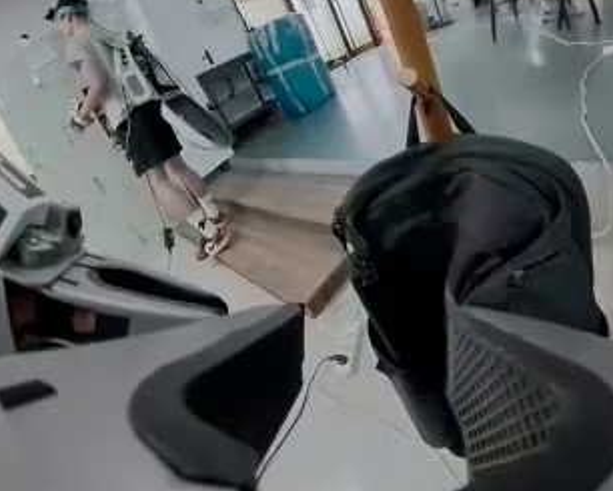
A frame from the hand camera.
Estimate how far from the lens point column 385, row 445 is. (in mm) 798 mm.
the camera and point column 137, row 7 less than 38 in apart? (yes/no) No.
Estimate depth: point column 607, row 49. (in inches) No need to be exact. 36 in.
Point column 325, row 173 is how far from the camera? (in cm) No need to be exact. 167 cm.
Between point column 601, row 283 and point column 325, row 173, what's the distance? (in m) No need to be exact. 1.39 m.
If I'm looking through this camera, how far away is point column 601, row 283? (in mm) 657 mm.
